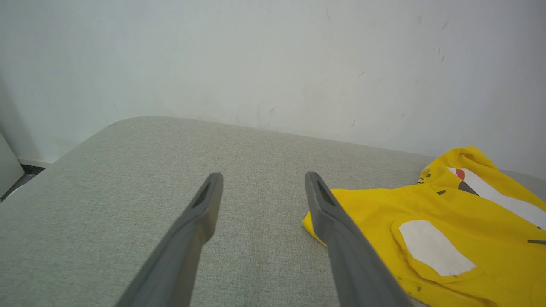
| the garment at (448,230) depth estimate | 0.224 metres |
| nearer to lens (the spot at pixel (373,219) / the spot at pixel (402,29)) | the spot at pixel (373,219) |
| the spot at pixel (376,211) depth (from camera) | 0.236 metres |
